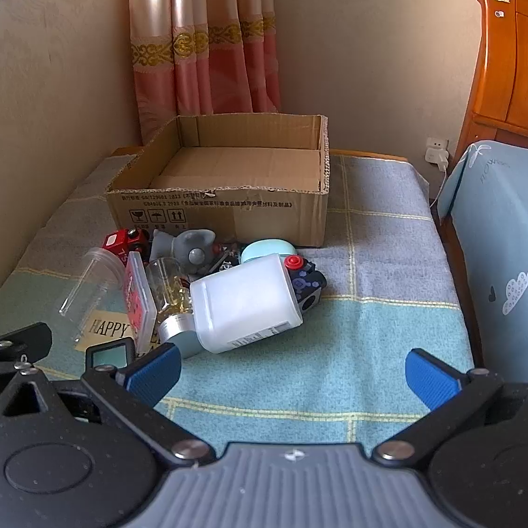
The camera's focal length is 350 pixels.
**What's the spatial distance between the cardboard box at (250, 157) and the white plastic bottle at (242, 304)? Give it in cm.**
33.3 cm

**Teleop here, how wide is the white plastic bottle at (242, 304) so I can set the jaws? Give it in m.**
0.085 m

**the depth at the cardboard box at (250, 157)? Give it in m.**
0.537 m

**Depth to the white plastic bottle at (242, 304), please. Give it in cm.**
27.8 cm

